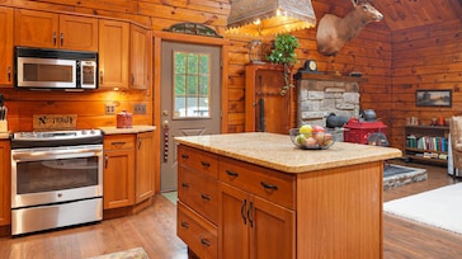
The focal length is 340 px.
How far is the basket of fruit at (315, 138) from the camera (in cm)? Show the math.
Edges: (290, 136), (333, 136)
Physical size ≈ 26.2 cm
Apparent size = 333 - 290 = 43 px
Depth = focal length * physical size / apparent size = 340 * 26.2 / 43 = 207.2 cm
